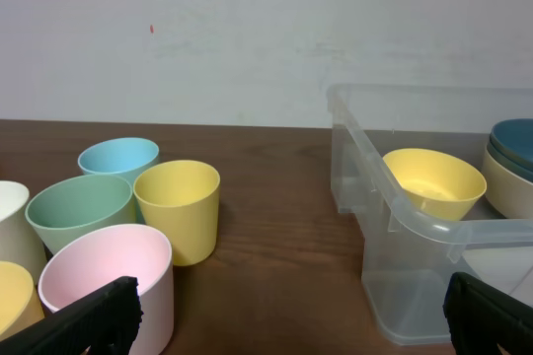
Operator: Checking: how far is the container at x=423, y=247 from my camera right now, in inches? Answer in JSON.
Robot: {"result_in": 7.2}
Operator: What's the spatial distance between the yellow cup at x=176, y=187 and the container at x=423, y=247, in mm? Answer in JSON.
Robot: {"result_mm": 246}
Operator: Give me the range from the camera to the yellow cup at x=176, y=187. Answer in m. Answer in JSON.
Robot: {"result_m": 0.332}
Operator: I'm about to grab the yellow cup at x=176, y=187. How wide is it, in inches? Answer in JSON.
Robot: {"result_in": 2.6}
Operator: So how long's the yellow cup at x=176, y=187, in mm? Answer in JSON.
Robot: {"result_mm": 102}
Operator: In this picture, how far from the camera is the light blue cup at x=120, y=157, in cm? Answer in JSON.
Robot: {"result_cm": 35.8}
